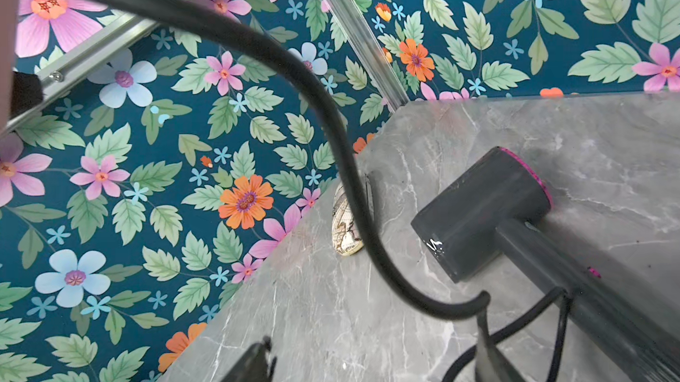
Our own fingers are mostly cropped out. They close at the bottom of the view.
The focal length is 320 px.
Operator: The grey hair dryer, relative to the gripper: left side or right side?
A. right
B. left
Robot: A
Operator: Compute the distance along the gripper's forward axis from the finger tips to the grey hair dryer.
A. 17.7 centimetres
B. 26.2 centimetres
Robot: A
